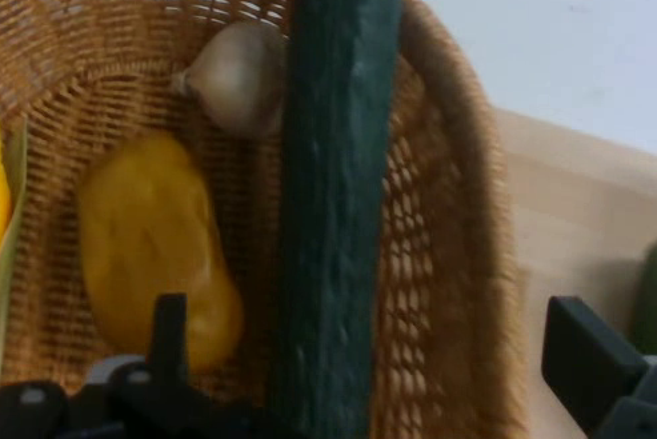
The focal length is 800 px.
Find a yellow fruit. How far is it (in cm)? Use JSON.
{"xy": [148, 232], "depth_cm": 29.9}
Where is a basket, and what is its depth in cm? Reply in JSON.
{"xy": [60, 4], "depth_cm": 35.9}
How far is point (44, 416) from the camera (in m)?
0.115
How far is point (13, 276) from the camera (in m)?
0.334
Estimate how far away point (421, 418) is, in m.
0.286
